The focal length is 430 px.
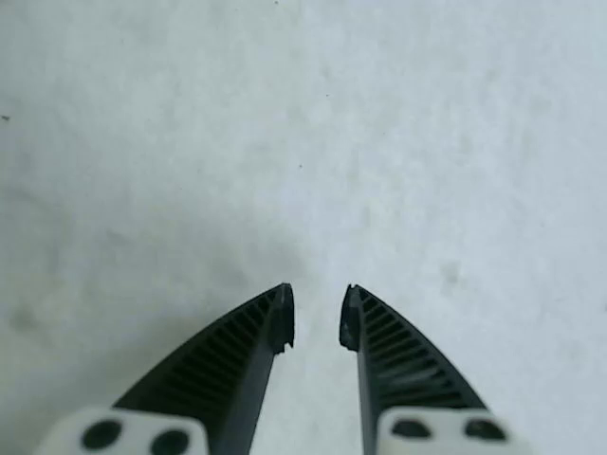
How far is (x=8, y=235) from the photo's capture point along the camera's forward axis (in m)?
0.143

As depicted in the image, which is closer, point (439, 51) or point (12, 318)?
point (12, 318)

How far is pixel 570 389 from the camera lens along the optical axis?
219 mm

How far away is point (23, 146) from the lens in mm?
145

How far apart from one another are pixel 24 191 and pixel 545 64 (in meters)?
0.236

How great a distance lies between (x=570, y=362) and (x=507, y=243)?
73 mm

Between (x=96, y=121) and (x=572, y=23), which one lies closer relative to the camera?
(x=96, y=121)

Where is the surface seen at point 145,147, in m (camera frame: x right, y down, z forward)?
(-0.062, -0.029, 0.156)

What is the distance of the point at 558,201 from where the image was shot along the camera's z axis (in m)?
0.215

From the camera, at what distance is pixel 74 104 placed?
0.150 metres

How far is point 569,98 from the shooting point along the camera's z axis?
218 millimetres

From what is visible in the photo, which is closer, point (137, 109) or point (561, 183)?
point (137, 109)

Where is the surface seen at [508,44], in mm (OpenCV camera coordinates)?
(94, -89, 207)

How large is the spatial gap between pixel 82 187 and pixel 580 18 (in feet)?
0.829

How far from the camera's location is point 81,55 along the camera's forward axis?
0.150 metres

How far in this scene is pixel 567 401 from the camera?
21.9 cm

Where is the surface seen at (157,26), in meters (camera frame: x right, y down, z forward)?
(-0.058, -0.074, 0.158)

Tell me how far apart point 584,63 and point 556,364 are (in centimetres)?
15.6

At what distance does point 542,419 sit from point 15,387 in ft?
0.747

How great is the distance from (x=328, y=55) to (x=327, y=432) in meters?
0.158

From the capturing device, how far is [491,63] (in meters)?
0.204
